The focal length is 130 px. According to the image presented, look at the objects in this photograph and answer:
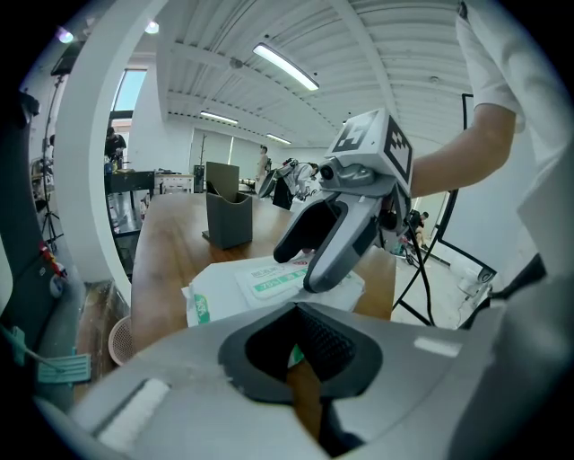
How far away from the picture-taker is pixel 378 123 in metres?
0.085

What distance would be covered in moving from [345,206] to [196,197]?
76.6 cm

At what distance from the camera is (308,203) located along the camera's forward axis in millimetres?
168

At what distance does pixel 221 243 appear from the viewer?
0.799ft

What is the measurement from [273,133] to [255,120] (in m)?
0.988

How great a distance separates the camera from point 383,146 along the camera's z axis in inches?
3.27

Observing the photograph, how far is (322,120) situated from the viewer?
3.016 m

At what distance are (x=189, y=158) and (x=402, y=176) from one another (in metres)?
6.090

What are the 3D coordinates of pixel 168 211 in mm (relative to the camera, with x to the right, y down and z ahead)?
(-417, -73, 367)

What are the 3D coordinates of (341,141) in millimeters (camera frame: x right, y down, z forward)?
(58, -103, 130)

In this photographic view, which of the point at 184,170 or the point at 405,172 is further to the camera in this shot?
the point at 184,170

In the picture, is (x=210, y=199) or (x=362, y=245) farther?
(x=210, y=199)

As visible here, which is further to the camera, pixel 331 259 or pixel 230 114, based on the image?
pixel 230 114

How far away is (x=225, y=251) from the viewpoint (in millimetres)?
247

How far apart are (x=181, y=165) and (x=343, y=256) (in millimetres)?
6024

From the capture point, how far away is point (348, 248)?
0.312ft

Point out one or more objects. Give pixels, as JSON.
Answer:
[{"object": "pack", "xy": [261, 287]}]

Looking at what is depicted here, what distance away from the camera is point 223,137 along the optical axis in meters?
4.386
